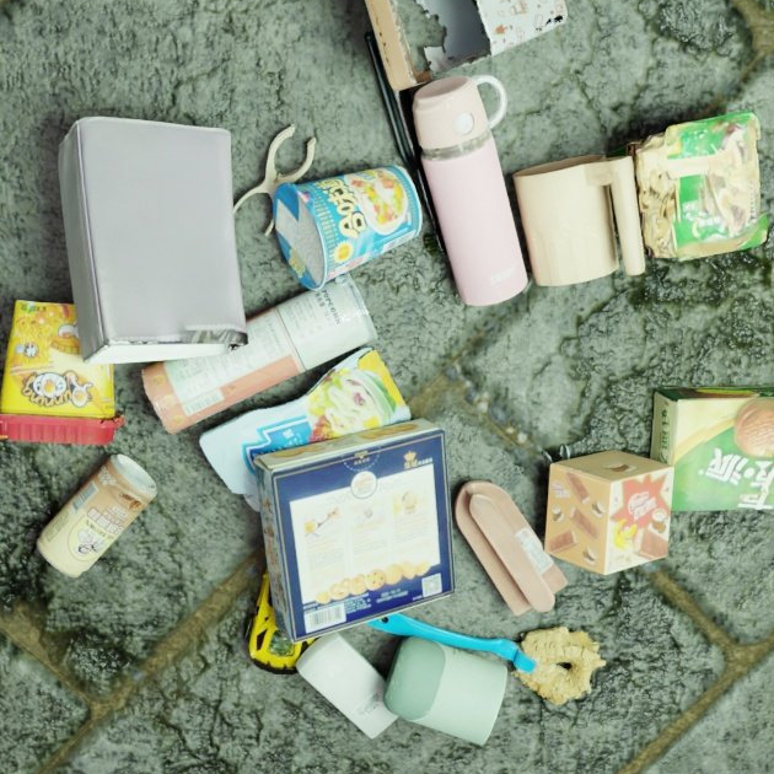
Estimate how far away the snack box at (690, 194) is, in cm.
102.7
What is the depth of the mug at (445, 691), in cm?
113.3
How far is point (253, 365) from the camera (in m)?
1.01
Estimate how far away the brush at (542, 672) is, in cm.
115.9
